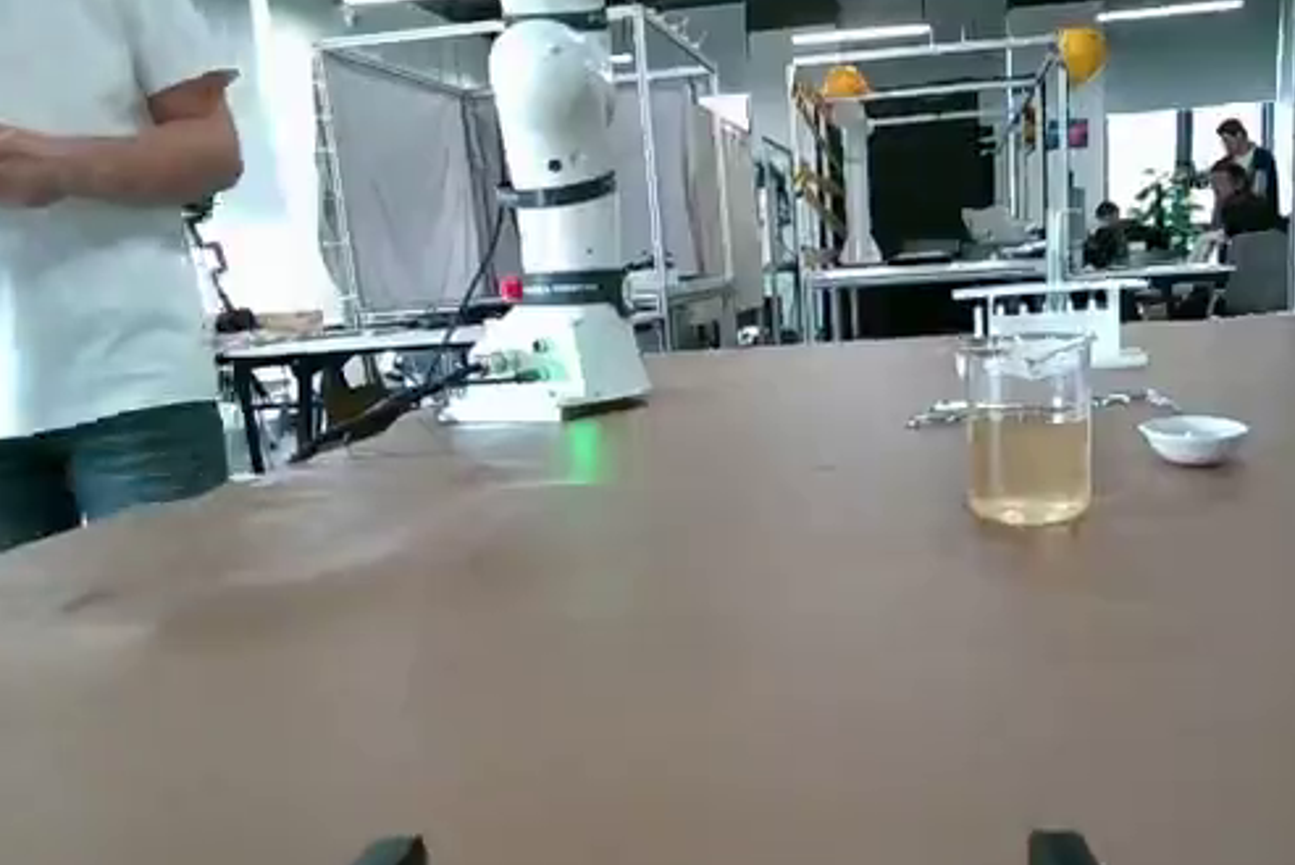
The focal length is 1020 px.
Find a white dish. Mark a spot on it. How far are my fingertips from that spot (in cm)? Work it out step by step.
Where the fingertips would meet: at (738, 837), depth ≈ 15.6 cm
White dish: at (1185, 437), depth ≈ 68.8 cm
Forward = object depth − fingertip depth = 68.8 − 15.6 = 53.2 cm
Right of the fingertips ≈ 27.4 cm
Down from the fingertips ≈ -8.4 cm
Straight-line distance = √(forward² + right² + down²) = √(53.2² + 27.4² + (-8.4)²) = 60.4 cm
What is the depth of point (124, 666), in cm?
44.6
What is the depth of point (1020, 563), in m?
0.51
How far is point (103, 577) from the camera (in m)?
0.59
